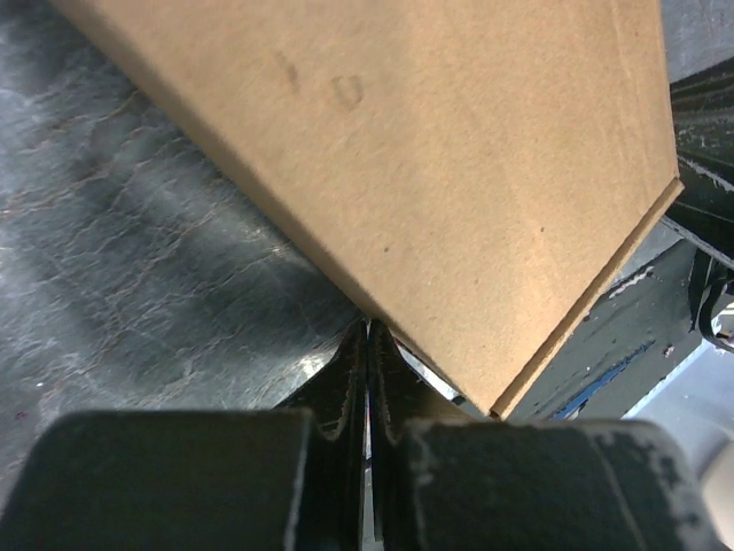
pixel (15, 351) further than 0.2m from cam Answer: Nope
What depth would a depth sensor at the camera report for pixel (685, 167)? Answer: 0.141m
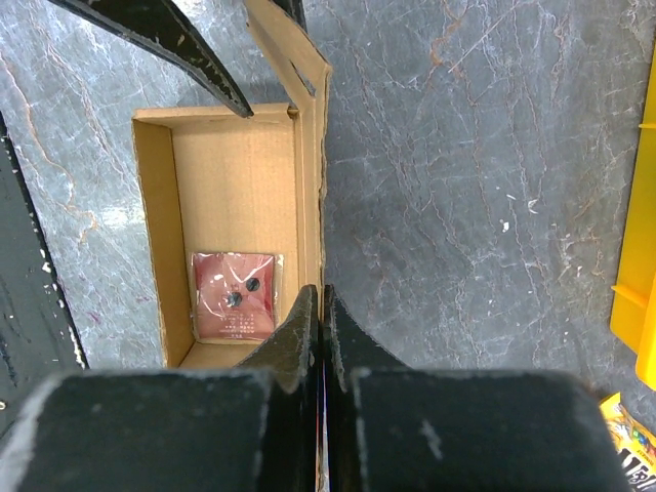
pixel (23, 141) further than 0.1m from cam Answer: Yep
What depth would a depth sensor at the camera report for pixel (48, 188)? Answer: 0.287m
